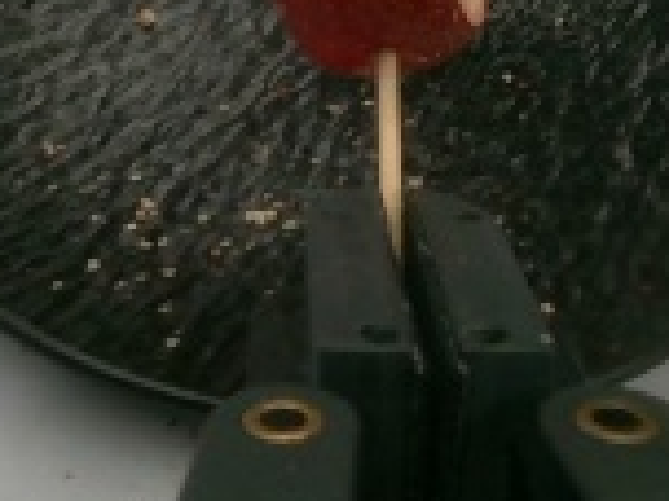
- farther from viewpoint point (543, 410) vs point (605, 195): point (605, 195)
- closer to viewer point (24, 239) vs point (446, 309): point (446, 309)
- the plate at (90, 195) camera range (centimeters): 19.2
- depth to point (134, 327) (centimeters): 16.4
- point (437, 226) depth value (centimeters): 9.5
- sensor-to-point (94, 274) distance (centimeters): 17.4
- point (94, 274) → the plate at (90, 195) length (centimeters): 2.5
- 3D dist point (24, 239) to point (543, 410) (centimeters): 13.0
